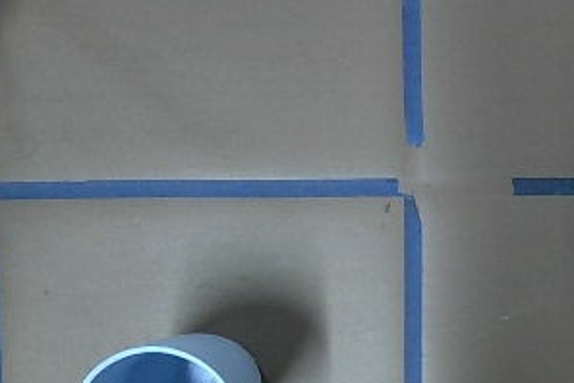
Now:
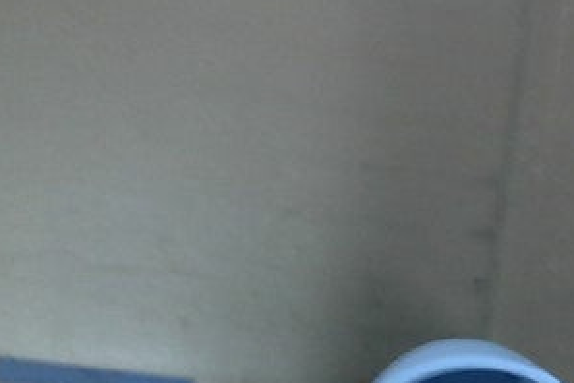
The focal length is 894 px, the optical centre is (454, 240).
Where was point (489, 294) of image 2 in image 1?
out of view
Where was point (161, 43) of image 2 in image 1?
out of view
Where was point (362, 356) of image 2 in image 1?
out of view
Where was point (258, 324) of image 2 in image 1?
out of view
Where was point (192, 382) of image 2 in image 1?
out of view
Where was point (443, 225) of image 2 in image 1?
out of view
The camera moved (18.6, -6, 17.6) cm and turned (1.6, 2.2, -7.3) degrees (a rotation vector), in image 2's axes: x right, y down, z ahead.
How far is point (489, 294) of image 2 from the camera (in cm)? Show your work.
In image 1: out of view, so can't triangulate
Estimated depth ~ 33.2 cm
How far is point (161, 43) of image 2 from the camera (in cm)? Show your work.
In image 1: out of view, so can't triangulate
Estimated depth ~ 32.4 cm
